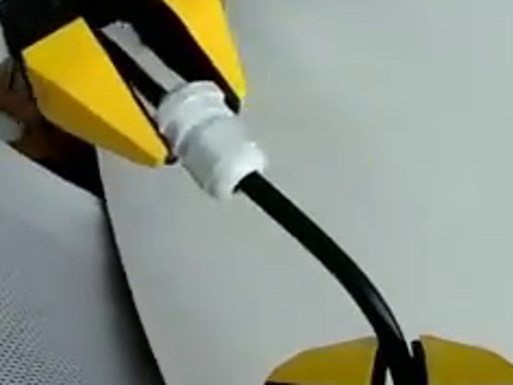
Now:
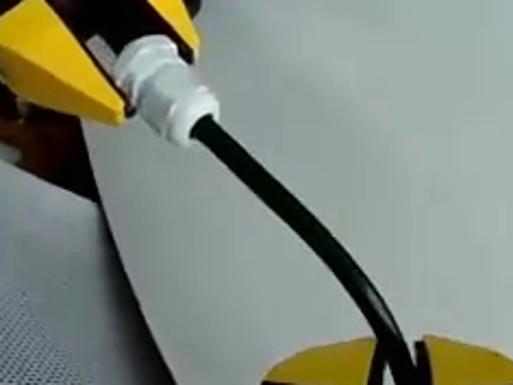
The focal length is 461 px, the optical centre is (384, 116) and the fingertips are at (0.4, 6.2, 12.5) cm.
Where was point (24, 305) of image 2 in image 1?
[22, 297]
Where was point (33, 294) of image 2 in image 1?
[32, 288]
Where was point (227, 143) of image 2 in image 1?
[269, 193]
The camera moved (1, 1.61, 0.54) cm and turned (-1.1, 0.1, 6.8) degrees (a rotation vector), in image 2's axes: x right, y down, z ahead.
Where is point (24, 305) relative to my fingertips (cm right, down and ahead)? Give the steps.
Match in image 1: (22, 297)
Lens distortion: too large to triangulate
Depth ≈ 19.3 cm
Right of the camera ≈ -21.3 cm
Down from the camera ≈ 11.2 cm
Offset = (right, down, depth) - fingertips = (-21.3, 11.2, 19.3) - (0.4, 6.2, 12.5) = (-21.7, 5.0, 6.8) cm
Would the fingertips close on that exact spot? no
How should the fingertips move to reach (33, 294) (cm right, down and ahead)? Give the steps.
Match in image 1: (32, 288)
Lens distortion: too large to triangulate
Depth ≈ 20.5 cm
Right of the camera ≈ -21.5 cm
Down from the camera ≈ 10.9 cm
Offset = (right, down, depth) - fingertips = (-21.5, 10.9, 20.5) - (0.4, 6.2, 12.5) = (-21.9, 4.7, 8.0) cm
Would the fingertips close on that exact spot? no
